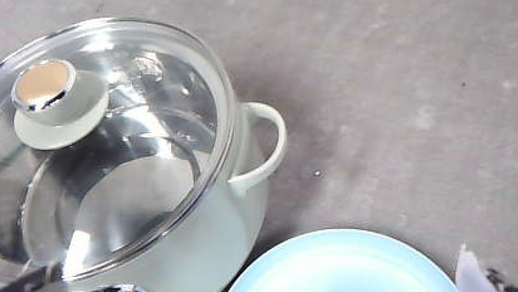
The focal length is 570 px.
does the gripper need to shift left to line up with the lid
Answer:
Yep.
What's the approach-axis offset to the lid from the fingertips? Reply in plain English.
Answer:
Only counting the approach direction, the lid is forward of the fingertip plane by 0.380 meters.
